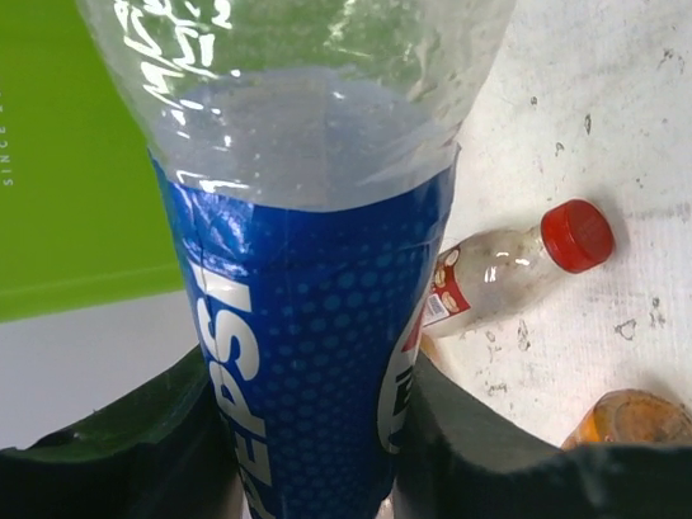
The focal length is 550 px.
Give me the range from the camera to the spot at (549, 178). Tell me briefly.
Around 354 millimetres.
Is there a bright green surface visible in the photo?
Yes, a bright green surface is visible at the upper left.
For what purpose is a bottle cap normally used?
A bottle cap is normally used to seal a bottle so that its contents do not spill.
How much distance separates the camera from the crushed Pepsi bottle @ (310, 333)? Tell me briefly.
Looks like 73 millimetres.
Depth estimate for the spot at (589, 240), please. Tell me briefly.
About 304 millimetres.
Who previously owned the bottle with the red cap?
The photo does not reveal who previously owned that bottle.
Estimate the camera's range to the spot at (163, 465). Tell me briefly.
It's 69 millimetres away.
